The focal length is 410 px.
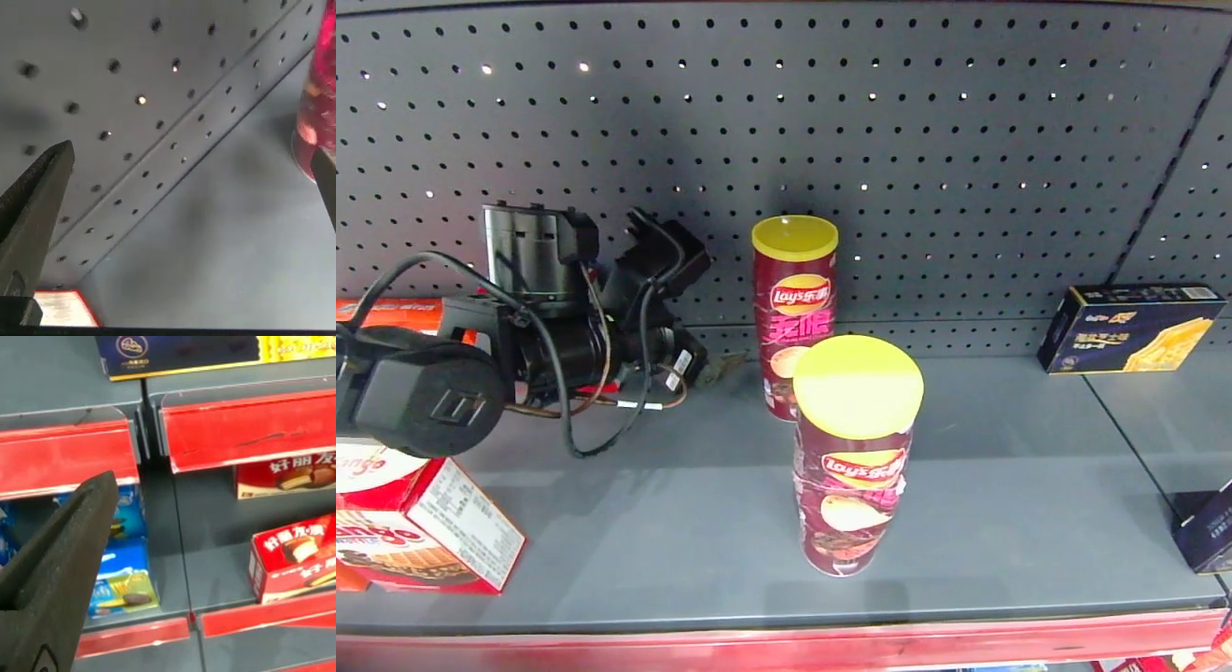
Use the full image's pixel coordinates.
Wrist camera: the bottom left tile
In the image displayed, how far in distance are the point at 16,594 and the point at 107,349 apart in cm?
17.9

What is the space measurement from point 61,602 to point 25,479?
0.614ft

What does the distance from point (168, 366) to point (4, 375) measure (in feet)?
0.376

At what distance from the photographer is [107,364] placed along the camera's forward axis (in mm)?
242

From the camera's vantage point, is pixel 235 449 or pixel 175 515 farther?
pixel 175 515

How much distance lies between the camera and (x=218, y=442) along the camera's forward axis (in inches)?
9.73

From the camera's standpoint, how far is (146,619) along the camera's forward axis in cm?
57.4

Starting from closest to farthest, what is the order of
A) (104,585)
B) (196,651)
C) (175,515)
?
(104,585) < (175,515) < (196,651)

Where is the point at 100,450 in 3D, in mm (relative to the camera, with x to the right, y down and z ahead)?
(-39, -31, 252)

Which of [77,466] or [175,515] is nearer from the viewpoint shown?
[77,466]

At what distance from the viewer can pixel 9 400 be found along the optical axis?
0.912 ft

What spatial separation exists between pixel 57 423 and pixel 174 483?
0.423m

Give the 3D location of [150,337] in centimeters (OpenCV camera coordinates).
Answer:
(-0.9, -9.1, 22.7)

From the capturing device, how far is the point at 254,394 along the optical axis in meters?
0.240

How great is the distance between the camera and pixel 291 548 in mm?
491

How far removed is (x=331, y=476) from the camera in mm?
611

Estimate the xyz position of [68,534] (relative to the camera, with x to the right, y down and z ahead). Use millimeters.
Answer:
(-22, 7, 98)

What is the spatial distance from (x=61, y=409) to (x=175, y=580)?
1.267 ft

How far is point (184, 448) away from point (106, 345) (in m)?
0.071

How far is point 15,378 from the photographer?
28.8 centimetres

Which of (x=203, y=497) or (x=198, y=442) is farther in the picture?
(x=203, y=497)

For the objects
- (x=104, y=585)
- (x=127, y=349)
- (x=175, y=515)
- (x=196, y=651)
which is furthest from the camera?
(x=196, y=651)

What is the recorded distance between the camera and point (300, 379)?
0.232 m
